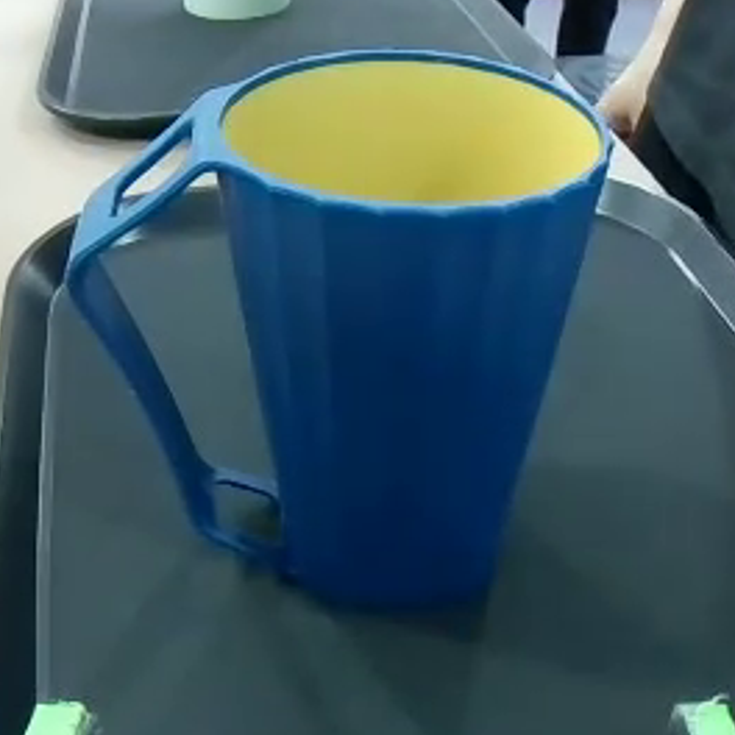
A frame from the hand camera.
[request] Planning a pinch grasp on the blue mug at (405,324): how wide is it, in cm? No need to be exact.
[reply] 10 centimetres
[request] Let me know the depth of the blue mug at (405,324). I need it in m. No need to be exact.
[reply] 0.18 metres
